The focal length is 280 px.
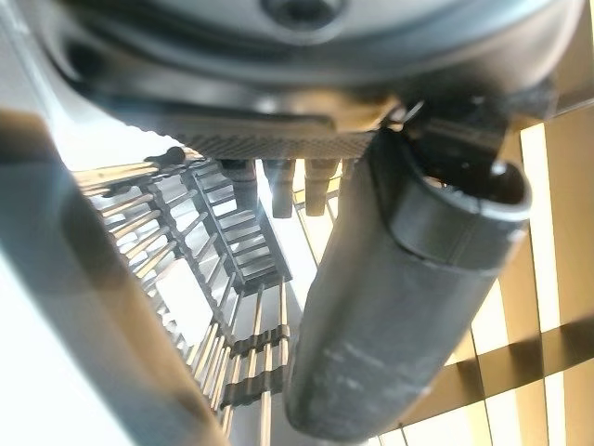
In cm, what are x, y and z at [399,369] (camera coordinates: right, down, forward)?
(2.0, 3.0, 6.3)

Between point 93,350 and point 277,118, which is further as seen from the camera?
point 93,350

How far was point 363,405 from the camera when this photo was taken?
70mm

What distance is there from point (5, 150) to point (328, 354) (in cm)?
10.6

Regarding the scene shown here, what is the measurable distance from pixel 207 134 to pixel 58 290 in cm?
6.3

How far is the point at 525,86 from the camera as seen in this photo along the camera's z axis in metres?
0.051

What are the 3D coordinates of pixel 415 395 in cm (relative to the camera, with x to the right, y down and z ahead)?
(2.5, 3.8, 6.7)

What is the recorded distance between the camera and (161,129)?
0.209ft

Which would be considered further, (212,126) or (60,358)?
(60,358)

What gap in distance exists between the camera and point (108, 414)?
117mm

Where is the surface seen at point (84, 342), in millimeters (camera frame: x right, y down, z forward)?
(-94, 45, 118)

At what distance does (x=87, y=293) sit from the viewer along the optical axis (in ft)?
0.291

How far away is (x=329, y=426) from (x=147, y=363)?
2.74 inches

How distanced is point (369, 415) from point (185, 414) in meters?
0.080

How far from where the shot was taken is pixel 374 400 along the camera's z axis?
6.9 cm

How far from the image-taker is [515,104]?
0.173 ft

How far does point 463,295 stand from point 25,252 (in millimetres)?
108

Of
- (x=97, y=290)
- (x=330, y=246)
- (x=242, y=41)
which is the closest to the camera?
(x=242, y=41)

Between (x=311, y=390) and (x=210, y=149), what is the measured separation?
7.1 cm

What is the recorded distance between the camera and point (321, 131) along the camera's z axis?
64mm

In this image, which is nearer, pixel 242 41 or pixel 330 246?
pixel 242 41

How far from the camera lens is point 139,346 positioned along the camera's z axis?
102mm

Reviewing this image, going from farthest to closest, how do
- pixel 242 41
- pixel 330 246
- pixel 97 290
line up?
pixel 97 290, pixel 330 246, pixel 242 41
